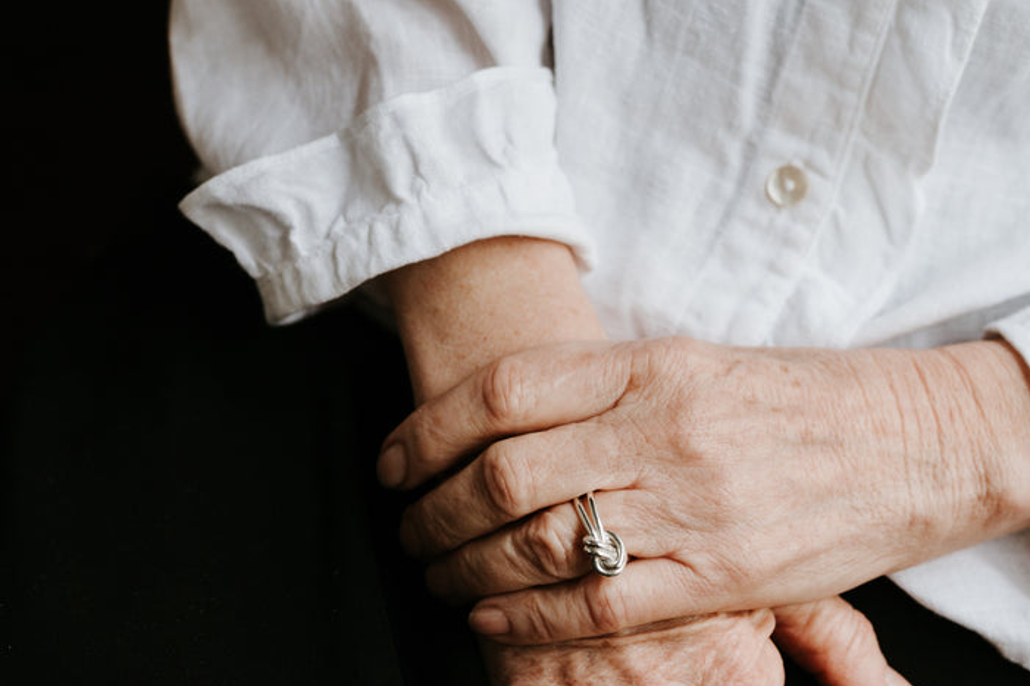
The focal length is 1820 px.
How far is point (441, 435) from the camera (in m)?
0.554
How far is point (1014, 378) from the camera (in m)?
0.583
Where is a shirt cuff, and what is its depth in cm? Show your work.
Location: (395, 191)
Edges: (212, 237), (551, 144)
Span in pixels = sqrt((551 - 212)^2 + (237 - 144)^2) = 352 px
Physical span ≈ 11.0 cm
Depth = focal length * physical span / span in pixels = 1820 * 11.0 / 352 = 56.9 cm
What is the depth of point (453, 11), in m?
0.580
